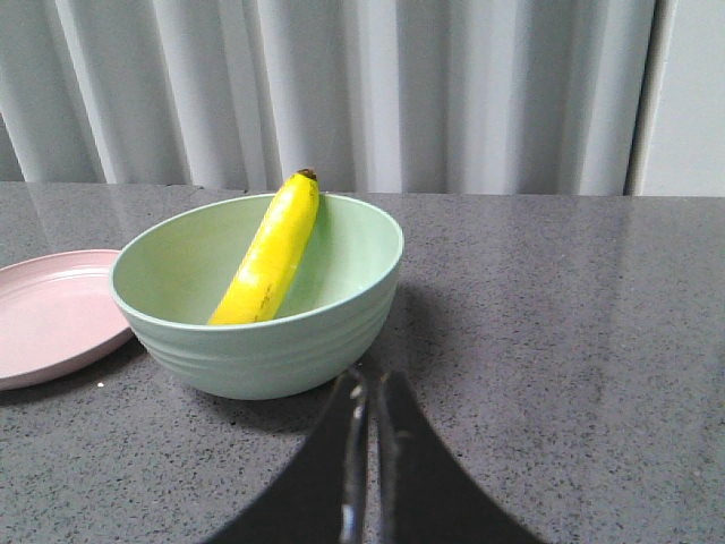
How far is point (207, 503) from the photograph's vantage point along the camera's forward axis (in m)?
0.310

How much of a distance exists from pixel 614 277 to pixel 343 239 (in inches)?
9.72

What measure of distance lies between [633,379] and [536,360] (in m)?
0.063

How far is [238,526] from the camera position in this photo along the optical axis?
0.066m

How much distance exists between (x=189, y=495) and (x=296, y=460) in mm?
271

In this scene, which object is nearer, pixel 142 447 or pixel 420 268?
pixel 142 447

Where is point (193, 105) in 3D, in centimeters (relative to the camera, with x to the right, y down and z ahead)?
(-23.1, -20.5, 74.1)

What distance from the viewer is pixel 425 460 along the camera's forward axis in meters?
0.080

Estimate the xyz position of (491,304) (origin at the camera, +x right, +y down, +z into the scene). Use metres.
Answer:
(0.106, 0.038, 0.473)

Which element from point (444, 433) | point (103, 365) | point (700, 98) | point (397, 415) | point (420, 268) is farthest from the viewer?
point (700, 98)

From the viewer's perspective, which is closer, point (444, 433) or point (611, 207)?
point (444, 433)

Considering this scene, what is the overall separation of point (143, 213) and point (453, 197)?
393 millimetres

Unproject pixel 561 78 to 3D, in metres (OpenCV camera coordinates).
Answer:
(0.222, -0.207, 0.639)

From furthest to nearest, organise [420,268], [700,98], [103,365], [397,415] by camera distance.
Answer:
1. [700,98]
2. [420,268]
3. [103,365]
4. [397,415]

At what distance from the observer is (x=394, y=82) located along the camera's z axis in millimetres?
665

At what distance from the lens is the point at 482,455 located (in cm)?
32.9

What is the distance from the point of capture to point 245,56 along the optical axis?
0.703m

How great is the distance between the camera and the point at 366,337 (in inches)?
13.74

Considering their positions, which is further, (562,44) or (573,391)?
(562,44)

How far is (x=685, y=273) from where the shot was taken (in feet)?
1.625

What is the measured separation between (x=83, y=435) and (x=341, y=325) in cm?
19.2

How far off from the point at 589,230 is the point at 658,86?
17.3cm

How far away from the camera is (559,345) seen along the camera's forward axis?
1.366ft
